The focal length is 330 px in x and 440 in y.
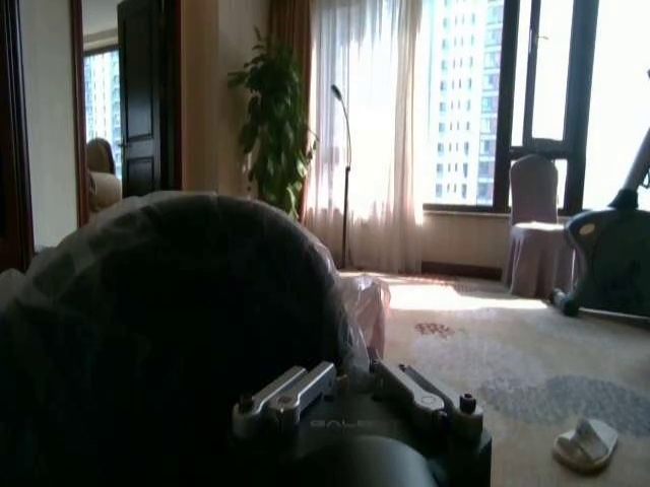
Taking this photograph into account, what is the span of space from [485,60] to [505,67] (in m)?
0.18

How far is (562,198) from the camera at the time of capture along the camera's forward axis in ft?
9.85

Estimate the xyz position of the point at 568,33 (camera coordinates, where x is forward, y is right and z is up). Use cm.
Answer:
(290.6, 214.2, 143.8)

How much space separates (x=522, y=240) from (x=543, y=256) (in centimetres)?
16.7

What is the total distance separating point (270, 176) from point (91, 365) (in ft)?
9.38

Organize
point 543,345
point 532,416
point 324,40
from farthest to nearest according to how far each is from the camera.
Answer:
1. point 324,40
2. point 543,345
3. point 532,416

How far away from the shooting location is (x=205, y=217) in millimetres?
216

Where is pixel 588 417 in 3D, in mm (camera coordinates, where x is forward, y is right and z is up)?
(1079, 862, -413)

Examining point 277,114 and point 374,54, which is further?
point 374,54

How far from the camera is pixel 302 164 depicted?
3.10m

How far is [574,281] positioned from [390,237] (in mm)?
1552

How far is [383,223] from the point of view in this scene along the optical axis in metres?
3.40

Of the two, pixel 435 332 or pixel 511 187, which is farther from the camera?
pixel 511 187

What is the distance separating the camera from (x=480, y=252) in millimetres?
3164

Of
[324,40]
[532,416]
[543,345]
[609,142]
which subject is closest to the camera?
[532,416]

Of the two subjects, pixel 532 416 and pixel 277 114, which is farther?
pixel 277 114

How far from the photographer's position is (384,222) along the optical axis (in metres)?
3.40

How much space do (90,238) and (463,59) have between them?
3.68m

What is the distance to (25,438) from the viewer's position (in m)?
0.17

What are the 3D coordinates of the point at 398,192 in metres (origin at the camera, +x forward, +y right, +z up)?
(3.342, 0.726, 0.439)

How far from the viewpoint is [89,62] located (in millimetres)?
4819

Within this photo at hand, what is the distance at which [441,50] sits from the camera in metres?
3.31

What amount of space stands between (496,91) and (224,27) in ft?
8.54
